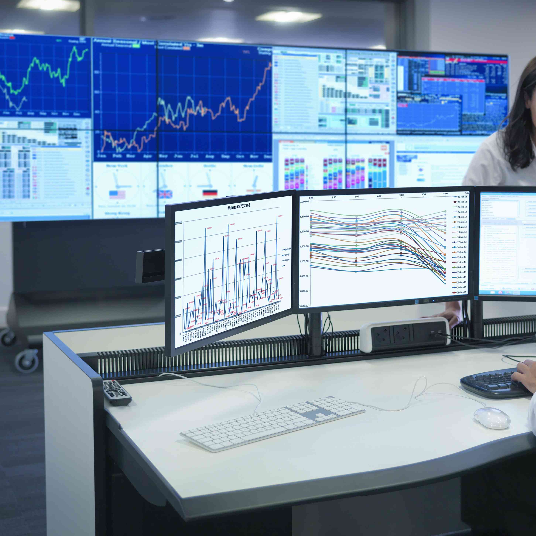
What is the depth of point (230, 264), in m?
1.751
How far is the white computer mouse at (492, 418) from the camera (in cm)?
154.7
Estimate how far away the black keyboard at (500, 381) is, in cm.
175.6
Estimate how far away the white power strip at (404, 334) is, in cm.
208.4
